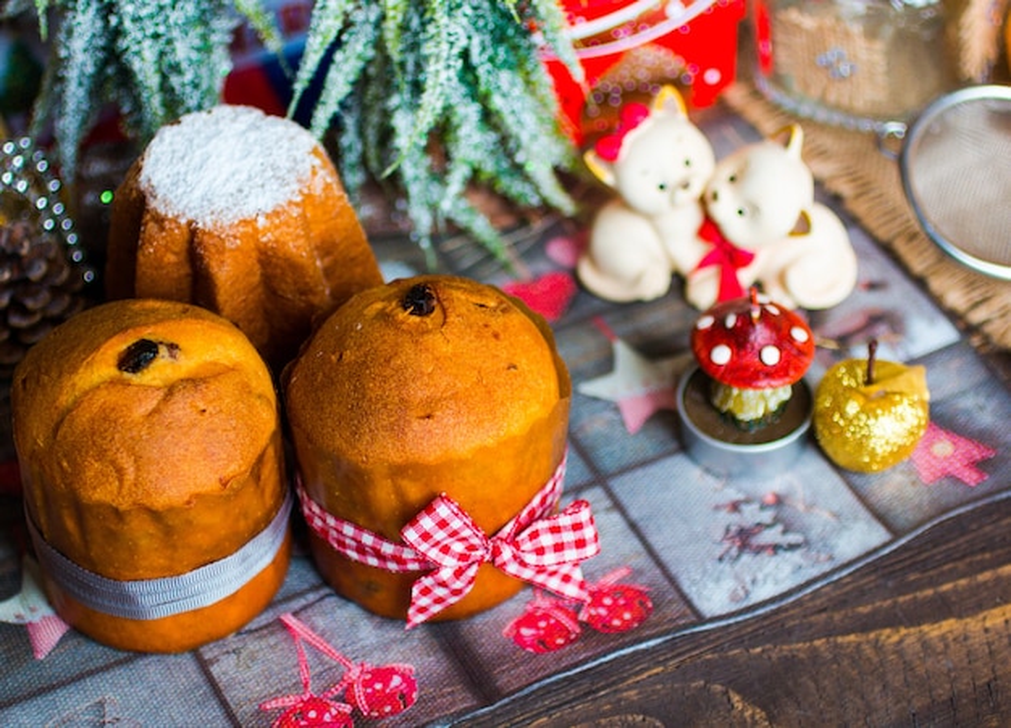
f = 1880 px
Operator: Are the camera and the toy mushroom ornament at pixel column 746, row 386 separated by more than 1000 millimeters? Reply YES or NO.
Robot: NO
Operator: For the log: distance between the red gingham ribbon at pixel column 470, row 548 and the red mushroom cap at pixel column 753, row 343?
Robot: approximately 9.8 centimeters
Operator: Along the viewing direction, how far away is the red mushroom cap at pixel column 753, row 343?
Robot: approximately 51.4 centimeters
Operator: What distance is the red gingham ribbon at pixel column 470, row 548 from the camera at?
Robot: approximately 48.4 centimeters
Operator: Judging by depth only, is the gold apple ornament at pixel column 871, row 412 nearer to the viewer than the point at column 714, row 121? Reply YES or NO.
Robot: YES
